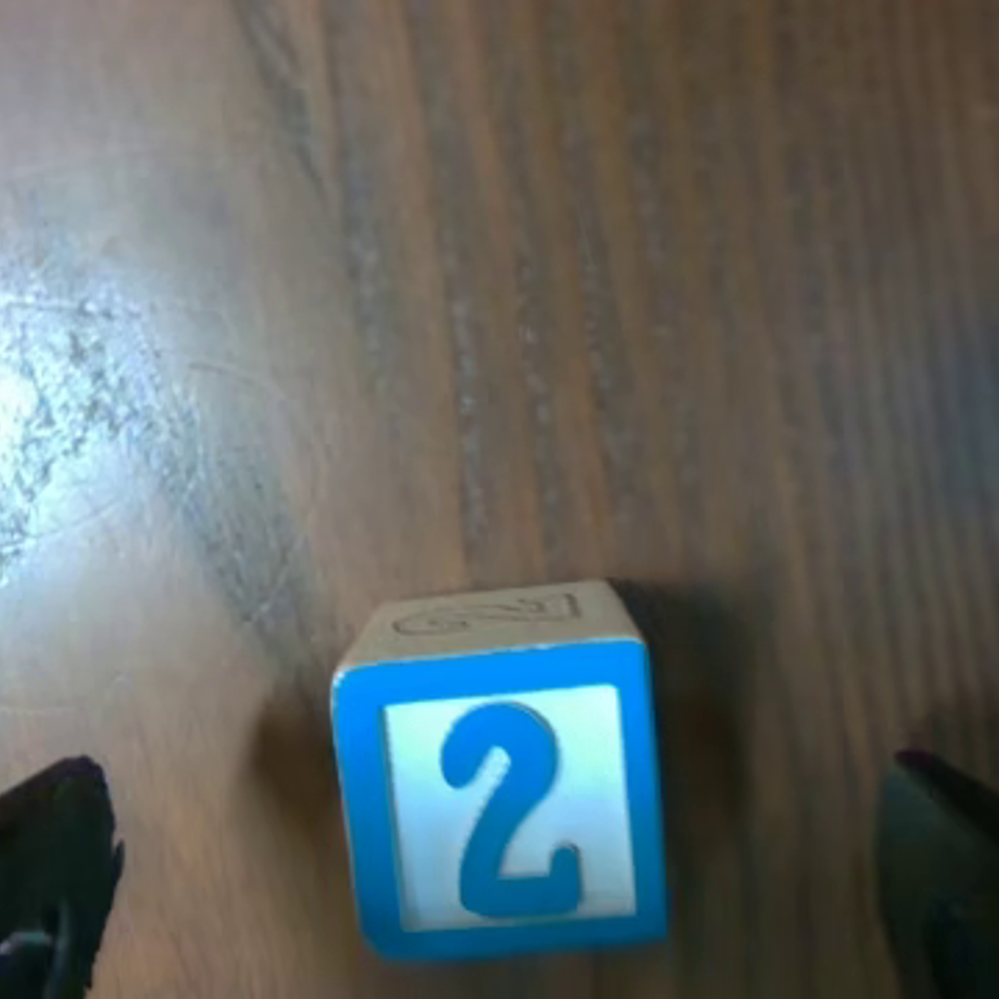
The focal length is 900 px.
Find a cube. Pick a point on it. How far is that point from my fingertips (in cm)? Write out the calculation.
Where the fingertips would meet: at (478, 826), depth ≈ 9.5 cm
Cube: at (492, 709), depth ≈ 8.2 cm
Forward = object depth − fingertip depth = 8.2 − 9.5 = -1.3 cm
Right of the fingertips ≈ 0.1 cm
Down from the fingertips ≈ -1.5 cm
Distance = √(forward² + right² + down²) = √((-1.3)² + 0.1² + (-1.5)²) = 2.0 cm
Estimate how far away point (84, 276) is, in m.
0.112
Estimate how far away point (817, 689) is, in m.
0.113
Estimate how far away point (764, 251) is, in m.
0.109
